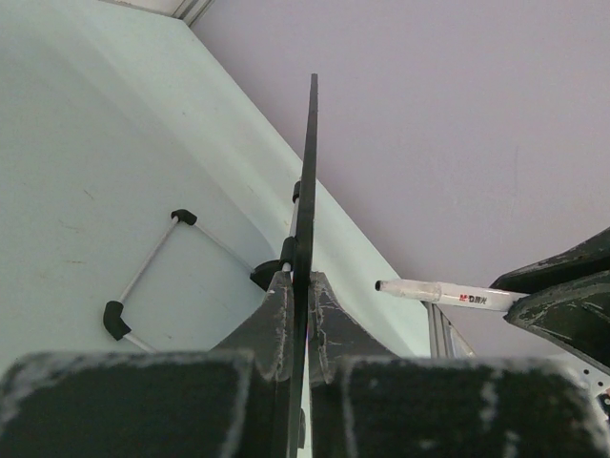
**Question:** Could you estimate how much farther the surface at (x=144, y=197) is from the camera than the surface at (x=284, y=323)? Answer in m.
**Answer:** 0.279 metres

**Question:** Could you estimate how much farther the surface at (x=557, y=228) is from the camera than the surface at (x=35, y=77)? Answer in m.
**Answer:** 0.390 metres

**Question:** Could you estimate how much farther the surface at (x=1, y=330) is from the camera than the surface at (x=568, y=386)? Answer in m.
**Answer:** 0.187 metres

**Question:** what is distance of the surface at (x=461, y=405) to the camera
Answer in m.
**Answer:** 0.032 metres

**Question:** Estimate, in the real 3D scene, the distance from the surface at (x=284, y=323) to the surface at (x=35, y=77). Answer in m.
**Answer:** 0.384 metres

